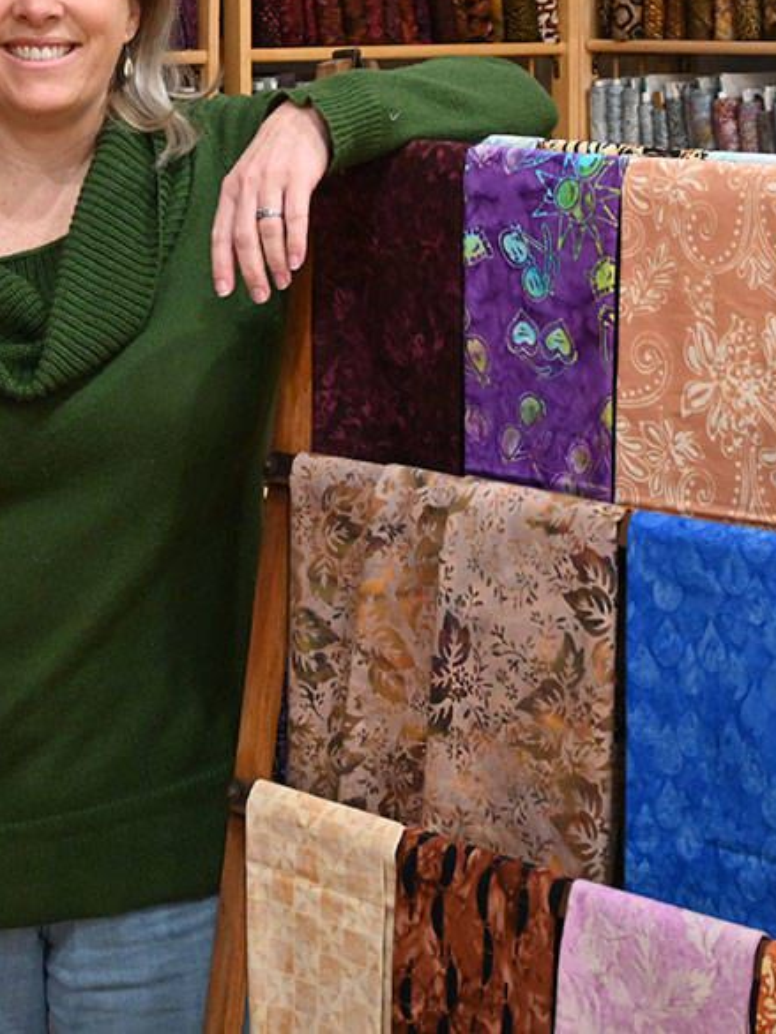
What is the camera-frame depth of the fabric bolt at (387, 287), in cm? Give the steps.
Edges: (408, 145), (404, 465)
Physical size parallel to the image plane ≈ 21.9 cm
Size in the image = √((408 − 404)² + (465 − 145)²) = 320 px
Focal length ≈ 2360 px
Depth = focal length × physical size ÷ size in the image = 2360 × 21.9 ÷ 320 = 161.5 cm
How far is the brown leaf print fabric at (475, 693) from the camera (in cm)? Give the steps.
Edges: (456, 477), (456, 840)
Physical size parallel to the image plane ≈ 23.5 cm
Size in the image = 840 − 477 = 363 px
Depth = focal length × physical size ÷ size in the image = 2360 × 23.5 ÷ 363 = 152.8 cm
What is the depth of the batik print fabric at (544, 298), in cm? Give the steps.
Edges: (546, 149), (533, 486)
Physical size parallel to the image plane ≈ 21.7 cm
Size in the image = √((546 − 533)² + (486 − 149)²) = 337 px
Depth = focal length × physical size ÷ size in the image = 2360 × 21.7 ÷ 337 = 152.0 cm
